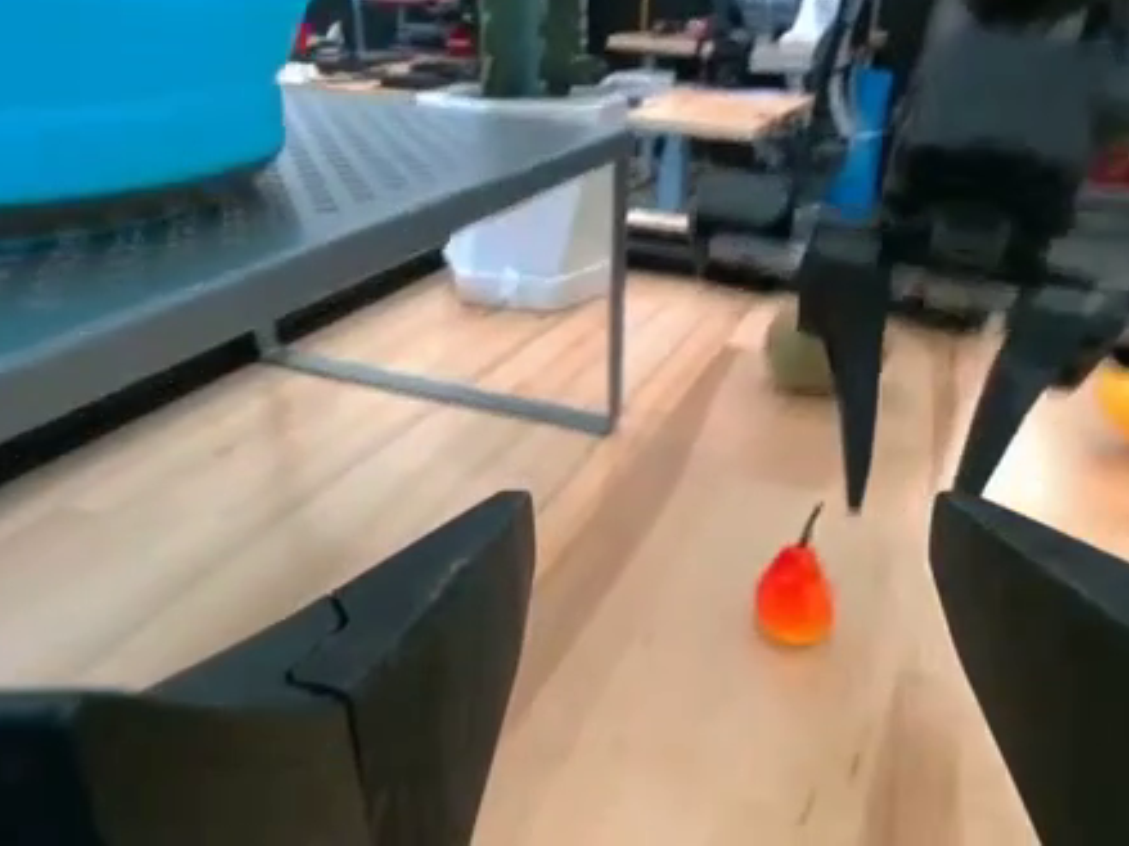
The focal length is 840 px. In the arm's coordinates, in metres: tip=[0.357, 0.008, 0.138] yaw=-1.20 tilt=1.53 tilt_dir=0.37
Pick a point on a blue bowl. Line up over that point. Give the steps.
Blue bowl: pixel (65, 47)
Where the gripper would land: below the picture
Error right in the picture ~ -0.134 m
Error up in the picture ~ 0.081 m
Picture right, in the arm's axes = (cos(yaw), sin(yaw)) = (cos(-1.20), sin(-1.20)) = (0.362, -0.932)
Picture up, in the arm's axes = (-sin(yaw), cos(yaw)) = (0.932, 0.362)
Move = error right * picture right + error up * picture up = -0.134 * (0.362, -0.932) + 0.081 * (0.932, 0.362) = (0.027, 0.154) m
Goal = tip + move = (0.357, 0.008) + (0.027, 0.154) = (0.384, 0.162) m
Length of the move = sqrt(0.027**2 + 0.154**2) = 0.156 m
Lined up already (within 0.02 m)? 0.156 >= 0.02, so no
